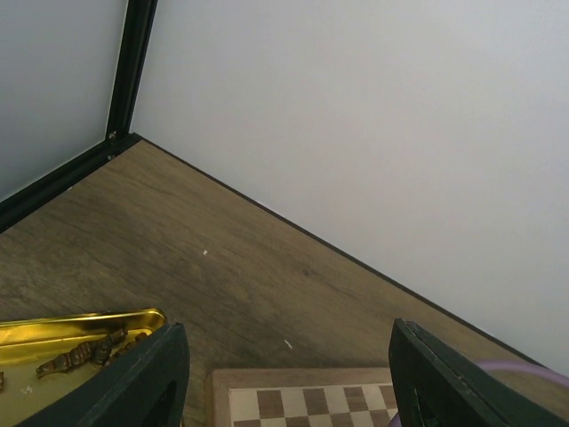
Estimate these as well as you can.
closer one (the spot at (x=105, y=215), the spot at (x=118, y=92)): the spot at (x=105, y=215)
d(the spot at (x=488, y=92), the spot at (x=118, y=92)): 0.602 meters
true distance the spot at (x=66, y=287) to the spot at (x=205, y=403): 0.209 meters
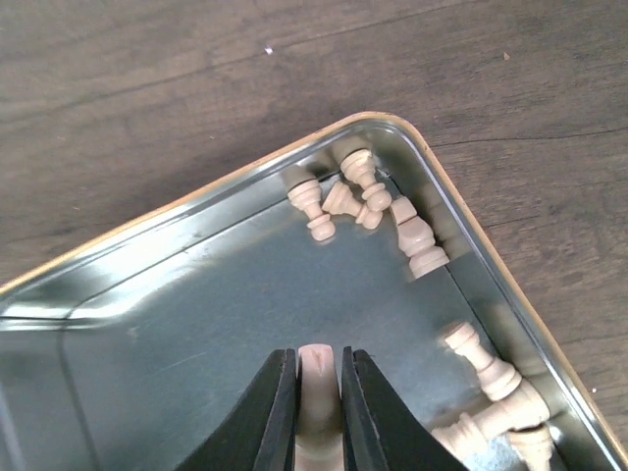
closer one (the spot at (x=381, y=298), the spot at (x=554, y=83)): the spot at (x=381, y=298)
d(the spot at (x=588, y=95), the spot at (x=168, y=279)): 0.242 meters
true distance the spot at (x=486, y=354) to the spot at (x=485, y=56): 0.163 meters
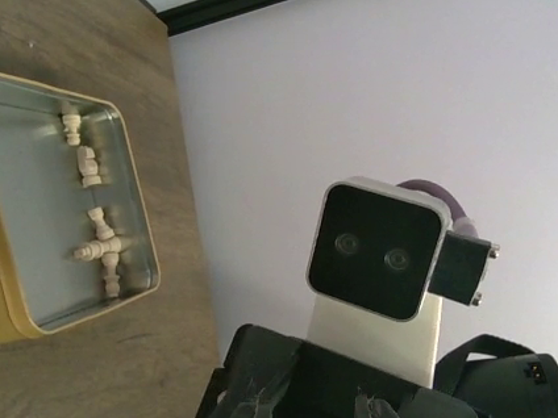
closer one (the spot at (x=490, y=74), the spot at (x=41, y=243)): the spot at (x=41, y=243)
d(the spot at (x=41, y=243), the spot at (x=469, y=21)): 0.639 meters
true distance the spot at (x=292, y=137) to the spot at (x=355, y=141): 0.097 meters
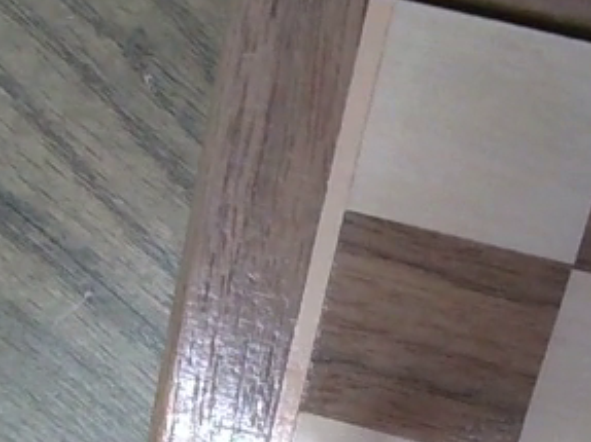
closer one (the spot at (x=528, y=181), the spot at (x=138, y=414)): the spot at (x=528, y=181)
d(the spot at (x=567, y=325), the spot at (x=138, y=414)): 0.079 meters
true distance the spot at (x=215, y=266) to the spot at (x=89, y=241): 0.039 meters
